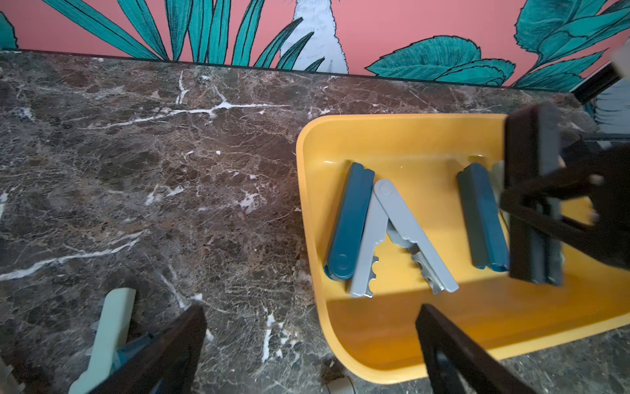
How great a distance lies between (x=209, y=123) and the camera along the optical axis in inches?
12.98

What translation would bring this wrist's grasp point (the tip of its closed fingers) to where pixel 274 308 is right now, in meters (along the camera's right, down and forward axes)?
(-0.038, 0.067, 0.141)

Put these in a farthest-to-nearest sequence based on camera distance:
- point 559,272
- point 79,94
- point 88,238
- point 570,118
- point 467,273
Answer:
point 570,118
point 79,94
point 467,273
point 88,238
point 559,272

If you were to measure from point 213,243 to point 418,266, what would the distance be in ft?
0.812

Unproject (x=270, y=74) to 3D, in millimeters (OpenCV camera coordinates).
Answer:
(-70, -193, 393)

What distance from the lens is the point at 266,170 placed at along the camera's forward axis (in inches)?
12.16

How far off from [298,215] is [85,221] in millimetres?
240

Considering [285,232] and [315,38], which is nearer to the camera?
[285,232]

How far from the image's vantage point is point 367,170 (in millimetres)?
298

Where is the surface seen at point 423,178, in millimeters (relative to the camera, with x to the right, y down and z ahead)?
(172, -18, 334)

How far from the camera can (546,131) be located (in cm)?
18.3

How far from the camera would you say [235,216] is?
27.5cm

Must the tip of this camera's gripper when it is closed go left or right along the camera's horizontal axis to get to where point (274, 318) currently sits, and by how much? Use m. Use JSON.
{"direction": "left", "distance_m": 0.037}

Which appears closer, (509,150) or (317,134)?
(509,150)

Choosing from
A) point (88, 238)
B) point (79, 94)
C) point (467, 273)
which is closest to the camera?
point (88, 238)

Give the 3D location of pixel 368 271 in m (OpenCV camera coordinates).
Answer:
(0.064, 0.082, 0.242)

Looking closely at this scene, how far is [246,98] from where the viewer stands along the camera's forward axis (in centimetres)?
36.1

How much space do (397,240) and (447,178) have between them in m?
0.140

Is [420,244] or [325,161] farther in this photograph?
[325,161]

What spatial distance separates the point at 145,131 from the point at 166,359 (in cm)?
32.7

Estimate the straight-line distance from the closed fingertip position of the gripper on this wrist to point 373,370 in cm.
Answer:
11.0

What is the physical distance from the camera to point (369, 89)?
1.353ft

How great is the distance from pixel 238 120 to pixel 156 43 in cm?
21.0

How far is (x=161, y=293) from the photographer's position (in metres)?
0.229

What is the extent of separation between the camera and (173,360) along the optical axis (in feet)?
0.247

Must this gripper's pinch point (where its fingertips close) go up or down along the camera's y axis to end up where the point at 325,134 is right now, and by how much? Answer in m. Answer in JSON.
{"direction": "up", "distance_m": 0.117}

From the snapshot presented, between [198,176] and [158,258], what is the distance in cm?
10.2
